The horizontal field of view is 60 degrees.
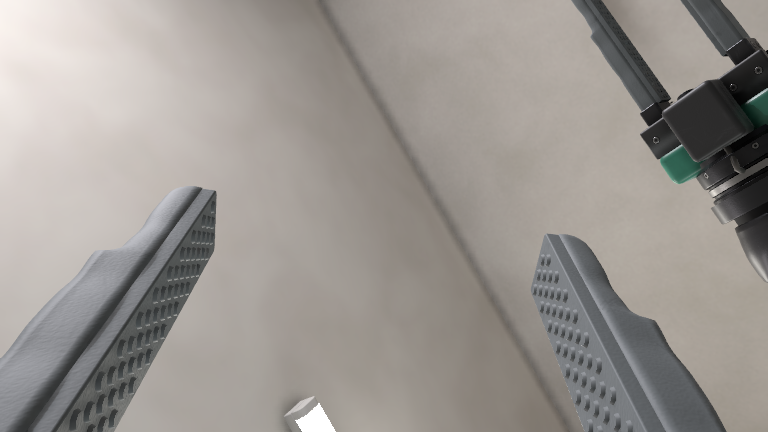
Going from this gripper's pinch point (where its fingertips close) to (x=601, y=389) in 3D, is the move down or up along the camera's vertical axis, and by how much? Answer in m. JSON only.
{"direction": "down", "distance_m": 0.024}

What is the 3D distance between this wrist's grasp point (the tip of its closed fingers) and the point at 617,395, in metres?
0.07

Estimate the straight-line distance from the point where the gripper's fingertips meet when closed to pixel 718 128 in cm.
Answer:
27.6

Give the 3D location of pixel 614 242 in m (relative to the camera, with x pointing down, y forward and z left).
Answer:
(0.094, 2.375, -0.819)

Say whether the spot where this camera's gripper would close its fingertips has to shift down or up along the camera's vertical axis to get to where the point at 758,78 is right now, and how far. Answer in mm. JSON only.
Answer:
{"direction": "up", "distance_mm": 82}

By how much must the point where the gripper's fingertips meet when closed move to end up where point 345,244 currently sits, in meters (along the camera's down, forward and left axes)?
(0.083, 1.927, 0.119)

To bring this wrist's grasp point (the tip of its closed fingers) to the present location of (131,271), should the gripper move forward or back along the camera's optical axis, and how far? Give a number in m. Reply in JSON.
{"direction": "back", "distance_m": 0.047}

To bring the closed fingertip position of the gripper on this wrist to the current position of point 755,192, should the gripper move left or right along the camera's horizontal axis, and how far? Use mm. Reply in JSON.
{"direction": "right", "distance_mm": 204}

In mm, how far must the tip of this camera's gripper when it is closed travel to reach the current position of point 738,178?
287

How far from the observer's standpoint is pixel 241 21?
2192 mm

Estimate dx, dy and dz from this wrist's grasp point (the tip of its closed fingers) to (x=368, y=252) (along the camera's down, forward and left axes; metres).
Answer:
(0.112, 2.001, 0.049)

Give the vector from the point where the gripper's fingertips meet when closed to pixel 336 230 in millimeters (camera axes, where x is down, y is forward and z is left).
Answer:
(39, 1923, 147)

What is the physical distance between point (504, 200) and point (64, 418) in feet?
8.16

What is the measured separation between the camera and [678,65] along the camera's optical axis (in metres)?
2.12

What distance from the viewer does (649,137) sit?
413mm

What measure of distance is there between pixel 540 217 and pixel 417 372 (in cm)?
78.0

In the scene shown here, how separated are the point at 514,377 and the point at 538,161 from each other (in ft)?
2.68

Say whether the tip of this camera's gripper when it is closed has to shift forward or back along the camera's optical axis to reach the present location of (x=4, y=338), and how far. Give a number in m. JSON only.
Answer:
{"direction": "forward", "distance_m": 1.045}

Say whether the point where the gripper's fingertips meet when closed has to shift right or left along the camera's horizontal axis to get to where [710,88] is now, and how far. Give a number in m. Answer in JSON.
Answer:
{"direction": "right", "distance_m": 0.180}

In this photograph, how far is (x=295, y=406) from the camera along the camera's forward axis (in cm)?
164.6
